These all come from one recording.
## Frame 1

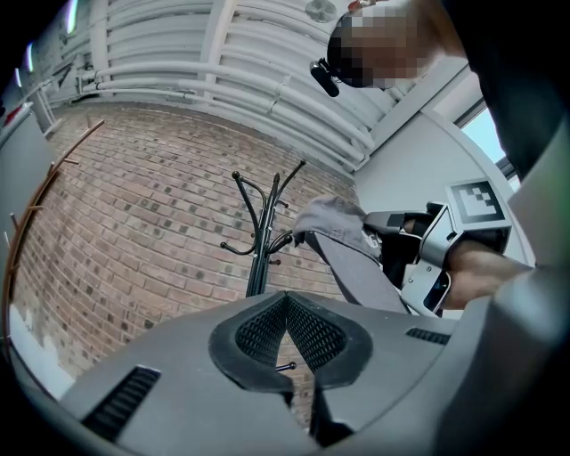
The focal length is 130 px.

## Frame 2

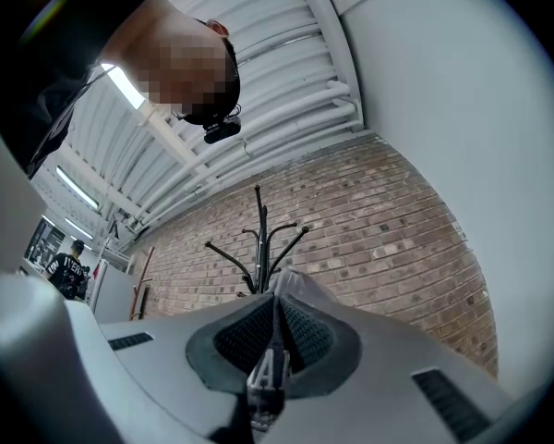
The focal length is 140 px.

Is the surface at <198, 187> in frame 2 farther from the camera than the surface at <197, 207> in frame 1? Yes.
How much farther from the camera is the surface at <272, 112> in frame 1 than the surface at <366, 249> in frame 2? 36.9 centimetres.
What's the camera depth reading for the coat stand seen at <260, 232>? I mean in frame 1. 43.4 centimetres.
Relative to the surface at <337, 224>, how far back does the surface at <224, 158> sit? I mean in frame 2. 52.5 centimetres.
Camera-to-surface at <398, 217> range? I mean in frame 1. 14.4 centimetres.
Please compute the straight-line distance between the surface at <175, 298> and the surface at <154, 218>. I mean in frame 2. 158.3 centimetres.
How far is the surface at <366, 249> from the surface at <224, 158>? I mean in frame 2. 136.7 centimetres.
